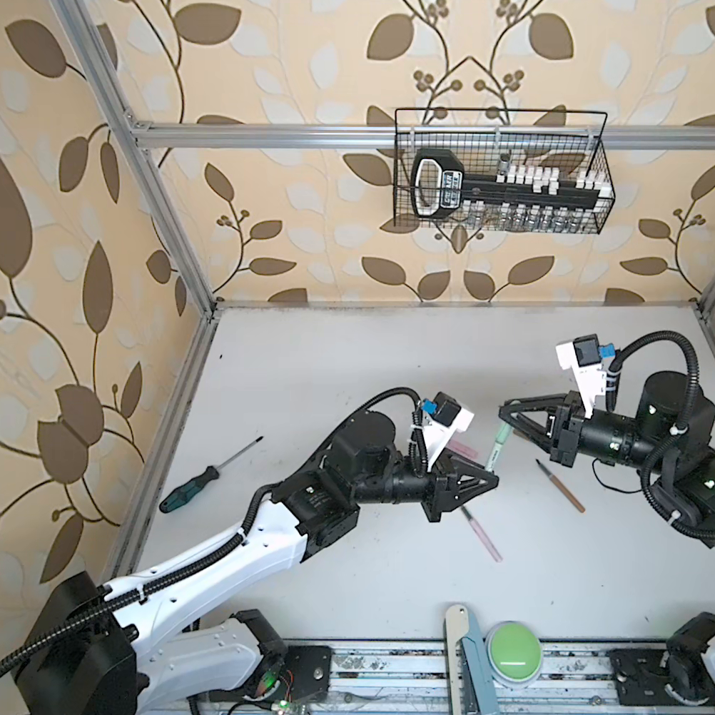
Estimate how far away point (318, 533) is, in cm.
56.0
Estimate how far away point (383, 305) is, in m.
1.237
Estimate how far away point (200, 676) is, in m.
0.551
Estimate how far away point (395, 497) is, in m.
0.633
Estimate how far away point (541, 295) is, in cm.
123.3
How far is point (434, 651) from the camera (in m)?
0.783
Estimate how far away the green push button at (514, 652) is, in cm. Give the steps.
Edges: (487, 652), (541, 652)
Real size: about 7.7 cm
Size in pixels = 541 - 487 = 54 px
Focal length: about 530 px
Depth = focal length * real size / size in pixels = 530 * 7.7 / 54 = 75.6 cm
